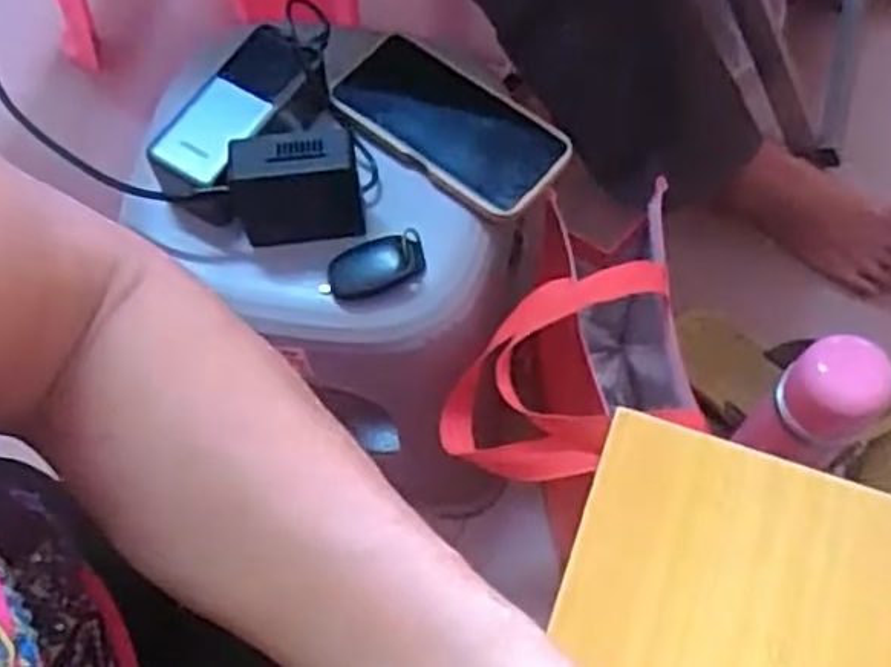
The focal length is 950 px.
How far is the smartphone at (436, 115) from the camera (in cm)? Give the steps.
Edges: (357, 62), (546, 187)
Real span parallel to the image plane ≈ 15.7 cm
Apparent span = √((546 − 357)² + (187 − 62)²) = 227 px
Distance from the camera = focal length × real span / apparent span = 950 × 15.7 / 227 = 65.7 cm
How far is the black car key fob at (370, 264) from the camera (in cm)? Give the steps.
Edges: (327, 282), (423, 250)
Real span parallel to the image plane ≈ 6.5 cm
Apparent span = √((423 − 327)² + (282 − 250)²) = 101 px
Distance from the camera = focal length × real span / apparent span = 950 × 6.5 / 101 = 61.1 cm
